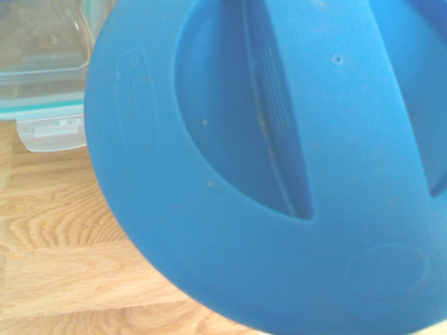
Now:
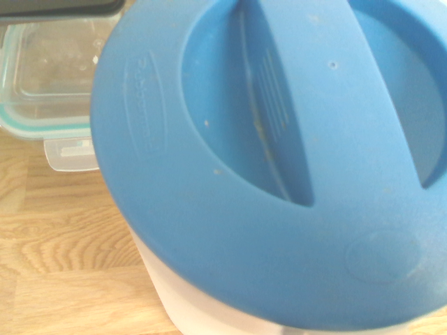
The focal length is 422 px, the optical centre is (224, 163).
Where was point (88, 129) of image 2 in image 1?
[58, 109]
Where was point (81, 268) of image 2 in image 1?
[67, 244]
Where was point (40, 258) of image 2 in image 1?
[27, 235]
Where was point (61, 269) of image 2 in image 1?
[47, 245]
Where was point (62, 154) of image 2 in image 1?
[36, 135]
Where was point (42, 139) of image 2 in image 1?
[15, 121]
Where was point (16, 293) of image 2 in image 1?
[5, 269]
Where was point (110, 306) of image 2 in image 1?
[96, 280]
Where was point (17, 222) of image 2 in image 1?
[4, 199]
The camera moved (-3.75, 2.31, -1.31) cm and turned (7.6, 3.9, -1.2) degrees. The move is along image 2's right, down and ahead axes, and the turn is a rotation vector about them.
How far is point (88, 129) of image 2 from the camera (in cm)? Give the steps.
In image 1: (58, 109)
Lens distortion: small
Without the rotation = (58, 109) rotated by (-7.6, -3.9, 1.2) degrees = (26, 161)
Disparity in x = 26 − 88 = -62 px
Pixels from centre = 26 − 224 = -198 px
Depth = (focal length × move right − pixels from centre × move ahead) / disparity = (422 × (-3.75) − (-198) × (-1.31)) / (-62) = (-1582.5 − 259.38) / (-62) = -1841.88 / (-62) = 29.7 cm
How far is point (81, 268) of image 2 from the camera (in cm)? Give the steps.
In image 1: (67, 244)
Lens distortion: small
Without the rotation = (67, 244) rotated by (-7.6, -3.9, 1.2) degrees = (25, 303)
Disparity in x = 25 − 81 = -56 px
Pixels from centre = 25 − 224 = -199 px
Depth = (focal length × move right − pixels from centre × move ahead) / disparity = (422 × (-3.75) − (-199) × (-1.31)) / (-56) = (-1582.5 − 260.69) / (-56) = -1843.19 / (-56) = 32.9 cm
